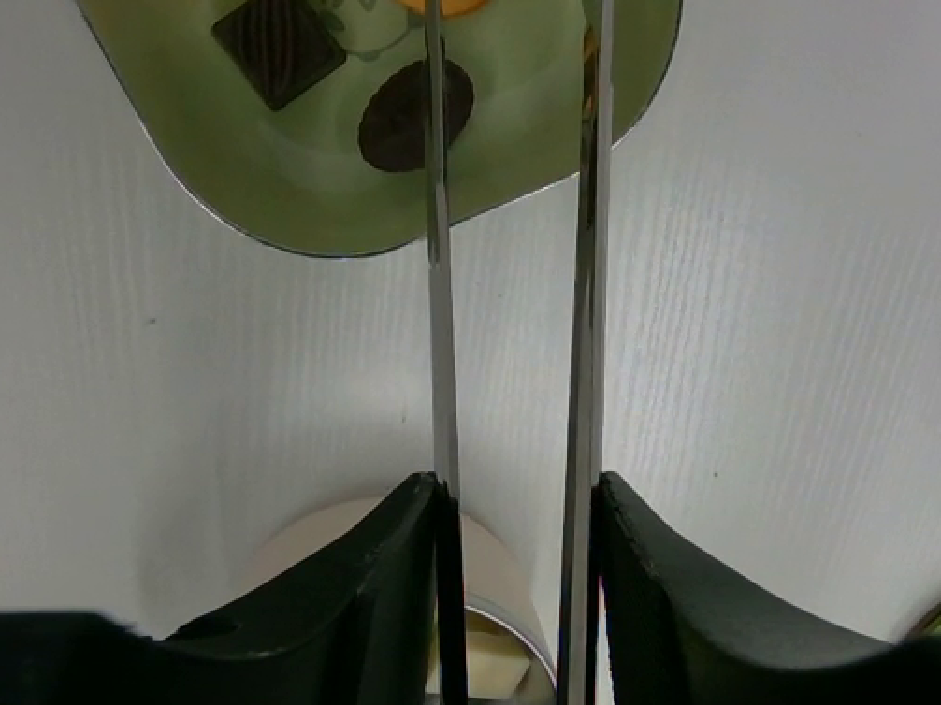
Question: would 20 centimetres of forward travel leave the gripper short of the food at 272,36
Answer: no

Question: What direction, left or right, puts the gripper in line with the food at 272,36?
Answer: left

